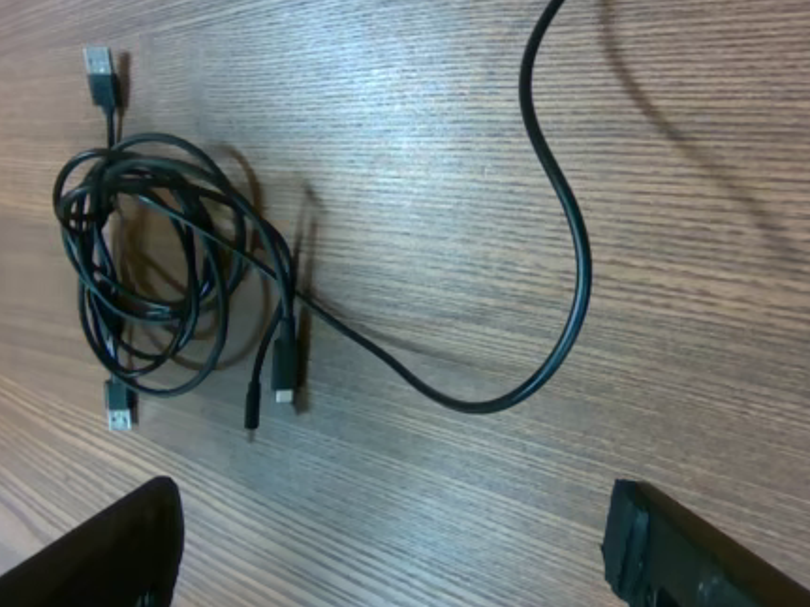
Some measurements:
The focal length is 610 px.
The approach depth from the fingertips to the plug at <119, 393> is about 0.22 m.
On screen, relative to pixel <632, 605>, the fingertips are higher.
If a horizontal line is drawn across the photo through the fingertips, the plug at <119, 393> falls above it.
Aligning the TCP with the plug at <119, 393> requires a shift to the left.
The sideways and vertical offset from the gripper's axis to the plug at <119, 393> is 0.16 m left and 0.13 m down.
